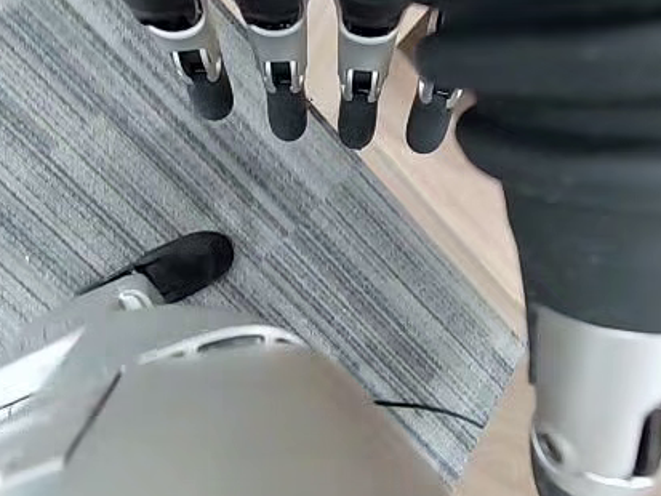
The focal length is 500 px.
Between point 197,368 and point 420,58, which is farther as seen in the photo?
point 197,368

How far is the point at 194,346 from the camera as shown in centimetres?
14.8

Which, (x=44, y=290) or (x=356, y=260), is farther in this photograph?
(x=356, y=260)

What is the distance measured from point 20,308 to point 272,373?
1.697ft

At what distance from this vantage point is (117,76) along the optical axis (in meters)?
0.589

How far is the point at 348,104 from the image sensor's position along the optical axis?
175mm

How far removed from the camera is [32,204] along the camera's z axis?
550 mm

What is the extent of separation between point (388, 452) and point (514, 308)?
0.597m

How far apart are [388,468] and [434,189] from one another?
54.6 centimetres

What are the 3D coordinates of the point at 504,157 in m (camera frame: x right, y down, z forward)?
(0.022, -0.012, 0.065)

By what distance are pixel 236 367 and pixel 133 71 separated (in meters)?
0.559

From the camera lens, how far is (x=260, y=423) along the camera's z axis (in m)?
0.116

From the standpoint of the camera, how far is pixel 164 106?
60.1 centimetres

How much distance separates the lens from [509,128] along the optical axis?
65 mm

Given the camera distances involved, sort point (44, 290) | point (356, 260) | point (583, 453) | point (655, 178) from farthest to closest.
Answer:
point (356, 260) > point (44, 290) > point (583, 453) > point (655, 178)

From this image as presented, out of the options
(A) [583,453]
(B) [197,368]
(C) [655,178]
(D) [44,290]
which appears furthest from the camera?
(D) [44,290]

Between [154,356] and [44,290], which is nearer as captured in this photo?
[154,356]

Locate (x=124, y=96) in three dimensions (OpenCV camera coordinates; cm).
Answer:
(-24.4, -17.9, 58.9)

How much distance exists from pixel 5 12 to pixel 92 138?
6.45 inches

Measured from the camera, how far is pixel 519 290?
660 mm

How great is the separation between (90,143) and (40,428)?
525 mm

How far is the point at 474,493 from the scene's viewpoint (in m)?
0.619

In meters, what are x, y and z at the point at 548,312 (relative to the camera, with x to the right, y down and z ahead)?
(0.034, 0.010, 0.078)
